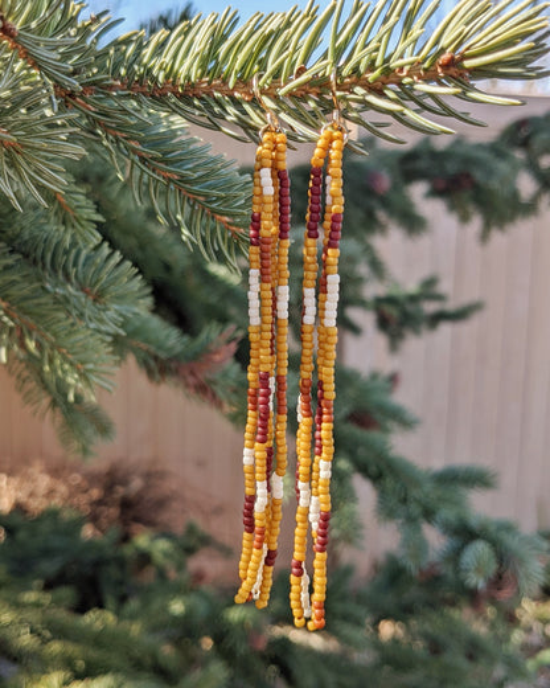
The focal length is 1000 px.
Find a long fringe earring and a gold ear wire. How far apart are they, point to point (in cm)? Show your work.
Long fringe earring: pixel (325, 372), depth ≈ 25.8 cm
Gold ear wire: pixel (336, 109), depth ≈ 21.9 cm
Gap across the image ≈ 5.9 cm
Depth gap = 25.8 - 21.9 = 3.9 cm
Distance = sqrt(gap across the image^2 + depth gap^2) = sqrt(5.9^2 + 3.9^2) = 7.1 cm
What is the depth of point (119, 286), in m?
0.290
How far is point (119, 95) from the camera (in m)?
0.233
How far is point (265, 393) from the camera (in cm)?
25.5
